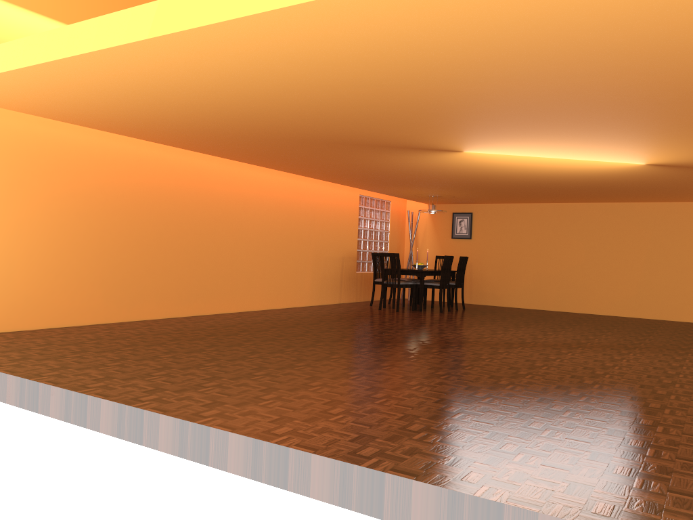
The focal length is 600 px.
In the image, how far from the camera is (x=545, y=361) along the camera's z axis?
458 cm

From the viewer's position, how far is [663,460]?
235 cm

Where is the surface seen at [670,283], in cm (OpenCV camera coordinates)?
(468, 34, 868)

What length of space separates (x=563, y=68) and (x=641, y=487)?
1941mm

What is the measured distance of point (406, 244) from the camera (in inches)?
431

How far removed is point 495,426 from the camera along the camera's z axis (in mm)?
2727

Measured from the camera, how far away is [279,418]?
8.89ft

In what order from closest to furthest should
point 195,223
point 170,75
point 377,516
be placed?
1. point 377,516
2. point 170,75
3. point 195,223

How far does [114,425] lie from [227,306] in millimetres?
4239

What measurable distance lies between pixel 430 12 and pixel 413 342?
3.45 m

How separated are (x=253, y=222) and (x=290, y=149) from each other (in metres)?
1.96

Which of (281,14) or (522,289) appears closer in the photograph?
(281,14)

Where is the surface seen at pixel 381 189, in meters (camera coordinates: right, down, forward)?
(0.50, -1.02, 8.64)

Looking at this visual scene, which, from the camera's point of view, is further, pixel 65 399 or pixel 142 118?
pixel 142 118

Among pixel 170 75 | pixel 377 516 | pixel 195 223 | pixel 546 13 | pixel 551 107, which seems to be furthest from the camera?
pixel 195 223

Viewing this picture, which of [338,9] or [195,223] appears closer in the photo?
[338,9]

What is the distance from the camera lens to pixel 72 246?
5.37 metres

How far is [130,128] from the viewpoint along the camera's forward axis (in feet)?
16.2

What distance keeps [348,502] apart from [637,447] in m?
1.26

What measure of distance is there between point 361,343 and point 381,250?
17.1 feet

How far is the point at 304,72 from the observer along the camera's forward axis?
321 cm

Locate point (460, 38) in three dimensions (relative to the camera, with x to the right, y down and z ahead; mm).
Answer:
(497, -964, 2618)

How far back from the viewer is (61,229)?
5282 mm
